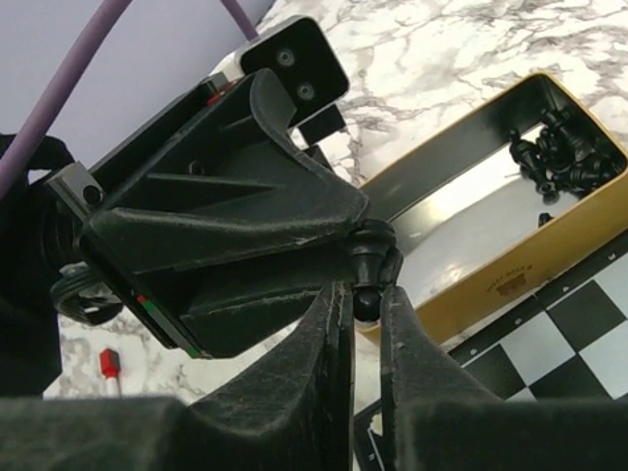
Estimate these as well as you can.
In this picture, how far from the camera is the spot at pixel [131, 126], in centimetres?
75.0 centimetres

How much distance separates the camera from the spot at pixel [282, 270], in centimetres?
16.8 centimetres

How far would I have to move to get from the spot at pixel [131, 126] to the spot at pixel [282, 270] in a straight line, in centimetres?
63.9 centimetres

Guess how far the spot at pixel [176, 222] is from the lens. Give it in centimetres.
16.3 centimetres

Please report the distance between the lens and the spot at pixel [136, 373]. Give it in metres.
0.535 metres

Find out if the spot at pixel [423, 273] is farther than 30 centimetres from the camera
Yep

